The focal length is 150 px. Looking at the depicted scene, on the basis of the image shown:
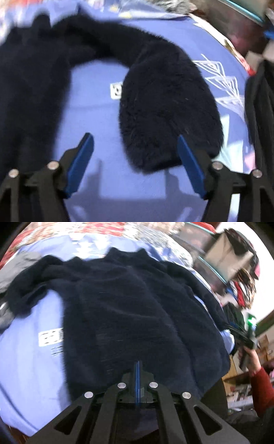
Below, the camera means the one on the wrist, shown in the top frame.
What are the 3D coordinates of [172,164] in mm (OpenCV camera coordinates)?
(42, 63, 162)

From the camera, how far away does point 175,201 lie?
13.5cm

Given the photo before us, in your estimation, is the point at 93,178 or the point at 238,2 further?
the point at 238,2

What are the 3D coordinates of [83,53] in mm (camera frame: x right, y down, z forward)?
(-101, -107, 250)

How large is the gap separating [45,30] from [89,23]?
10.1cm

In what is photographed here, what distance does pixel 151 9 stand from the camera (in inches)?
18.51

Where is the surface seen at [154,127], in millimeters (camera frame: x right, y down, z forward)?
(17, 17, 152)

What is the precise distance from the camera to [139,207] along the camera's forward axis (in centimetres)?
12.9

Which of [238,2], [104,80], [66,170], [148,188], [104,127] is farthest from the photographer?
[238,2]

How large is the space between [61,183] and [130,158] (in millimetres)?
104

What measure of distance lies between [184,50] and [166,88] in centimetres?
22.8

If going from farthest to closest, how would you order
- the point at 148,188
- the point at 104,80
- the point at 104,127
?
the point at 104,80 → the point at 104,127 → the point at 148,188

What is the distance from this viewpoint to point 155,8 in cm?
47.0

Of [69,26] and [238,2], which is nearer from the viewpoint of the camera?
[69,26]

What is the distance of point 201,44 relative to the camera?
1.249 ft

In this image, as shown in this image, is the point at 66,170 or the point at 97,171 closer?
the point at 66,170

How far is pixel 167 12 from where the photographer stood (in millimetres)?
485

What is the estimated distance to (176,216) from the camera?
0.124 metres

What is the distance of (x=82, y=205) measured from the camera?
0.403 ft

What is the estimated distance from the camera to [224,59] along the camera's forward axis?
0.344m

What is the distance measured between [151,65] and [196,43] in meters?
0.285

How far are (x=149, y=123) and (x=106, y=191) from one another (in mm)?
86

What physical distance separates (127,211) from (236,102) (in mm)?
256
